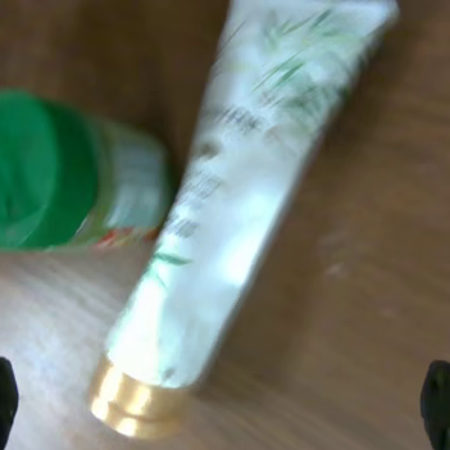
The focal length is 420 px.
Which half of the frame is the worse place to drop a tool that must not touch the green-lidded jar, left or right?
[A] right [B] left

B

Would a small rightward step of the gripper, as seen by the wrist camera, shrink its side-to-side gap to the green-lidded jar?
[A] no [B] yes

A

In the picture, is moving to the green lid from the centre a move away from or towards the left edge?
[A] away from [B] towards

B

